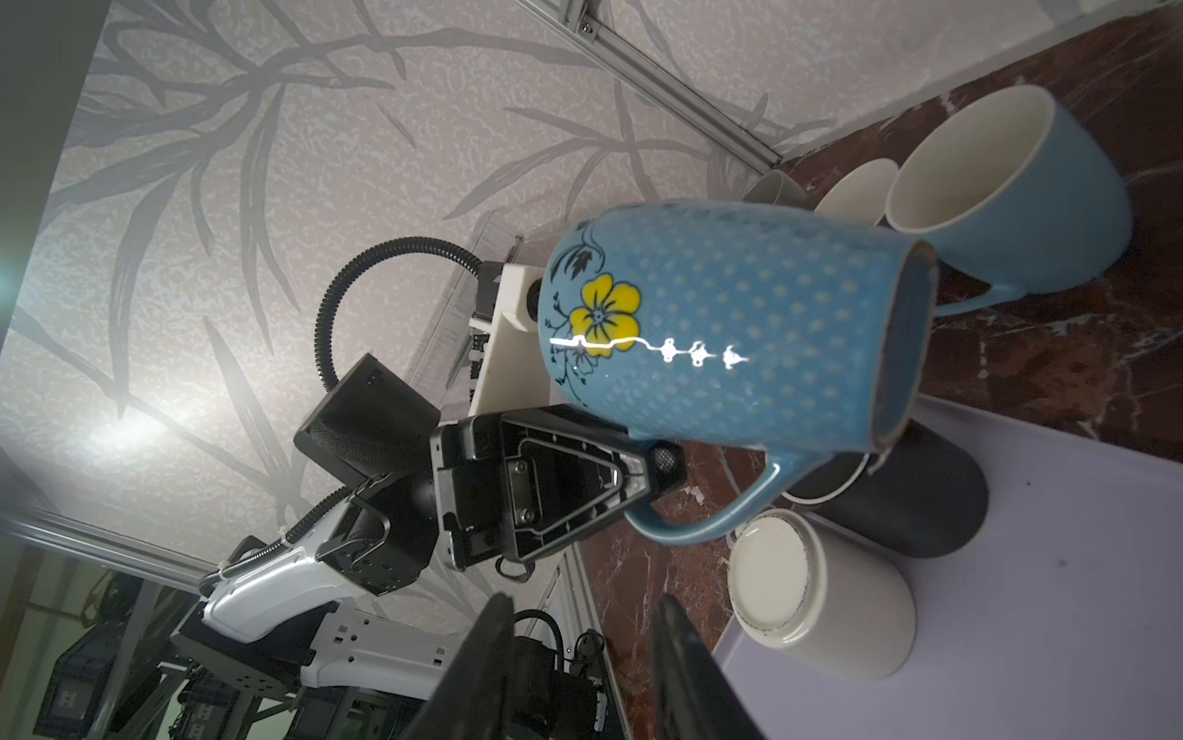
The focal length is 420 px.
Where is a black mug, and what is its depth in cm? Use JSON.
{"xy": [909, 497], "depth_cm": 23.9}
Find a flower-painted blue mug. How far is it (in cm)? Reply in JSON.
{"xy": [733, 325], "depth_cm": 10.7}
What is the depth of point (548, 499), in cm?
19.6
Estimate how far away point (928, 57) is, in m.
0.437
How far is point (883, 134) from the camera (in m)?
0.471
